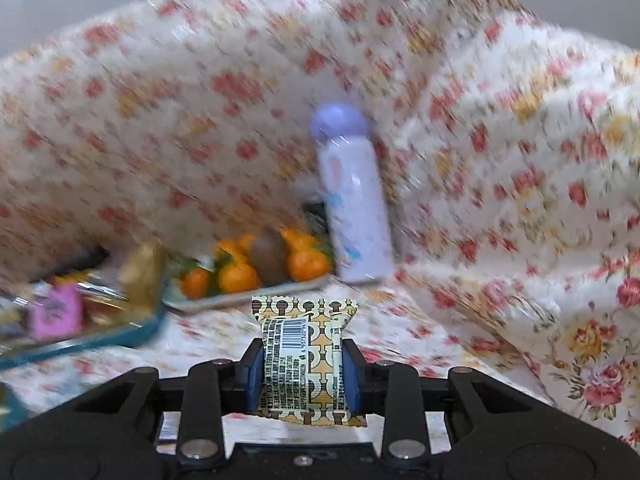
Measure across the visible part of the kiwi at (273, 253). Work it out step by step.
Real span ≈ 4.4 cm
Edge pixels: (253, 266), (287, 246)
Apparent span = sqrt((287 - 253)^2 + (266 - 246)^2) = 39 px
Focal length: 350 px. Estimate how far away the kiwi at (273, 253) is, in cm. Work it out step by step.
Distance = focal length * real span / apparent span = 350 * 4.4 / 39 = 39.5 cm
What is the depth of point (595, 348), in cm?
13.4
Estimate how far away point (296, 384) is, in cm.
12.6
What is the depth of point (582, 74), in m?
0.154
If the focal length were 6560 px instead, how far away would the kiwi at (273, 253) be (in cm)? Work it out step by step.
Distance = focal length * real span / apparent span = 6560 * 4.4 / 39 = 740.1 cm
